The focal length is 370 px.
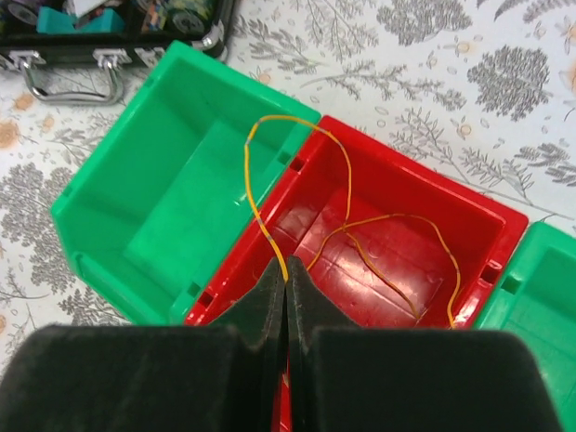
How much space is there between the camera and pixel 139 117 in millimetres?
243

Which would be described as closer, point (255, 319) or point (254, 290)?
point (255, 319)

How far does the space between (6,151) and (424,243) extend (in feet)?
1.31

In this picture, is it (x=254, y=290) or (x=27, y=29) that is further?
(x=27, y=29)

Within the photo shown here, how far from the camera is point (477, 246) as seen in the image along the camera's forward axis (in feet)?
0.65

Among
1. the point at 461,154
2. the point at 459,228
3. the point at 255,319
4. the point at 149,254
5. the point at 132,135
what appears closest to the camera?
the point at 255,319

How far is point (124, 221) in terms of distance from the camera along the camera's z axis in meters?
0.28

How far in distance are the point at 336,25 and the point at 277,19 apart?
0.06m

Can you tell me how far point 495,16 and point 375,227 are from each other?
199mm

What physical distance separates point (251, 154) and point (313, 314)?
227 mm

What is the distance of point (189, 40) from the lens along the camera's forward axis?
301mm

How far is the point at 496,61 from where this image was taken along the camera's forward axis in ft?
0.91

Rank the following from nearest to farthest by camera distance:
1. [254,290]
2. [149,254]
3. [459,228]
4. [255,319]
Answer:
[255,319] → [254,290] → [459,228] → [149,254]

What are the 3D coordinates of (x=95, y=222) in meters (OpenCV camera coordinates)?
(-0.137, 0.005, 0.259)

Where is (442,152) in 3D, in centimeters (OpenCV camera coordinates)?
(11.5, -4.7, 26.9)

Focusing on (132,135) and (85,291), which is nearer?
(132,135)

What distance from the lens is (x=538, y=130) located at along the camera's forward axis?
259mm

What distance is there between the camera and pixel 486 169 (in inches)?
10.22

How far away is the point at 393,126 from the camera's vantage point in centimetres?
28.2

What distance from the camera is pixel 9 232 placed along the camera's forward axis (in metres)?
0.33

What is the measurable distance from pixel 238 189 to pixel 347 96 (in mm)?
117

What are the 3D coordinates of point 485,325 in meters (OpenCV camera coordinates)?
(0.090, 0.050, 0.164)

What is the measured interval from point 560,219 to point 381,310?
13.5 centimetres
